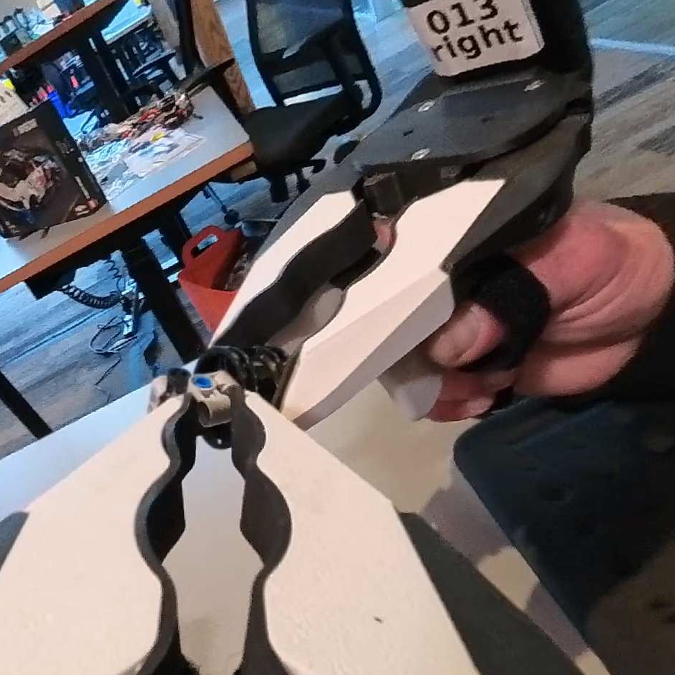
> How far from the camera would you say point [24, 404] is? Round it.
Somewhere near 1.4 m.
> How far from the camera would you say point [95, 440] is? Round it.
Somewhere near 0.5 m.
> How far from the camera would you say point [245, 158] is? Round it.
Somewhere near 1.5 m.
